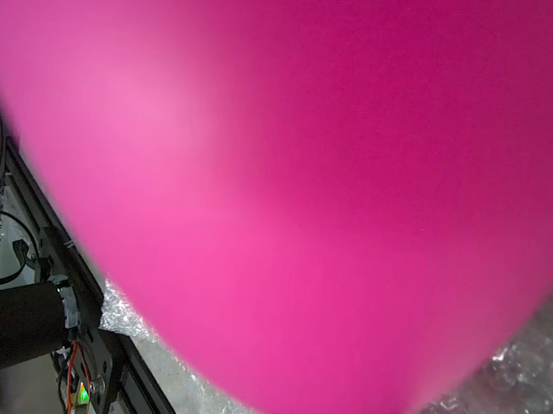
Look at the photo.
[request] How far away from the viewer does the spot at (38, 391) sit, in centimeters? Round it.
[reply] Estimated at 43 cm.
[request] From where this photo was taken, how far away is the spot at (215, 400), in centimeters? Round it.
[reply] Roughly 19 cm.
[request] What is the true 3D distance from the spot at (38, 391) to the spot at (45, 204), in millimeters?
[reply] My estimate is 215 mm.
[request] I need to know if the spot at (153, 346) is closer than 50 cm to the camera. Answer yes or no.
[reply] Yes
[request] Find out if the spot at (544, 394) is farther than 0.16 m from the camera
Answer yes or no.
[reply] No
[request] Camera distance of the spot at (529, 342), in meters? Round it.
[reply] Maybe 0.08 m.
